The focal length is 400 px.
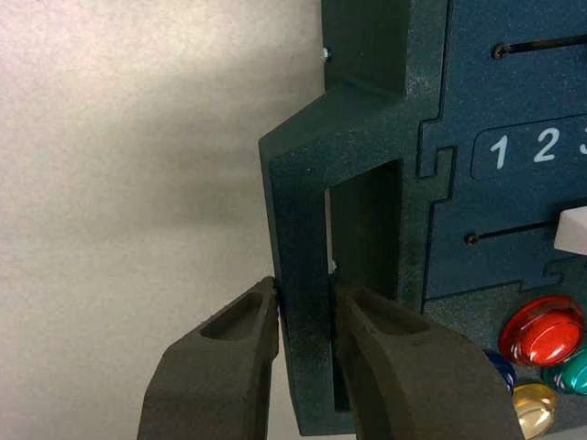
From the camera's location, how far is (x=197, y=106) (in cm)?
17.6

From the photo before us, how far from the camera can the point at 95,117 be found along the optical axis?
6.65 inches

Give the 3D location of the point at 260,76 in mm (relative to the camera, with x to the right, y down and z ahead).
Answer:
(-15, -64, 176)

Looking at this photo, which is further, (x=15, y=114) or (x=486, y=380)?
(x=15, y=114)

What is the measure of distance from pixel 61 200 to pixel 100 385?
0.411ft

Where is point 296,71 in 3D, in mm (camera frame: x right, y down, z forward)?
(1, -67, 179)

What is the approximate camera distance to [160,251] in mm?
205

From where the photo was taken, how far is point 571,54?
0.101m

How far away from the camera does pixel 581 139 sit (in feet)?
0.365

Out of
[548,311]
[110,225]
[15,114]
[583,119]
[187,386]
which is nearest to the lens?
[187,386]

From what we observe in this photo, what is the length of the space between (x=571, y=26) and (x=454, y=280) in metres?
0.073

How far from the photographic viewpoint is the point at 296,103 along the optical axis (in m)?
0.185

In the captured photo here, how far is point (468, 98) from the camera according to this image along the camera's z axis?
98mm

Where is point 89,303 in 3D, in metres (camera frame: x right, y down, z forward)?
(-0.111, 0.046, 0.211)

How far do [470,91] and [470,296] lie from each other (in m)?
0.066

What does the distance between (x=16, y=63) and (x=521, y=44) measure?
17.7 cm

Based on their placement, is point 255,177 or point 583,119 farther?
point 255,177

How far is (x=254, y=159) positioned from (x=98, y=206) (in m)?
0.079

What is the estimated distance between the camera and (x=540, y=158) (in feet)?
0.362

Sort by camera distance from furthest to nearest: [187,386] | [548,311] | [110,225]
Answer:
[110,225], [548,311], [187,386]

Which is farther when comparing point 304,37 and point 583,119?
point 304,37

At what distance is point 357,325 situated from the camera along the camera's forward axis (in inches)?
4.02

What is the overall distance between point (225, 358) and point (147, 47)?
0.451 feet
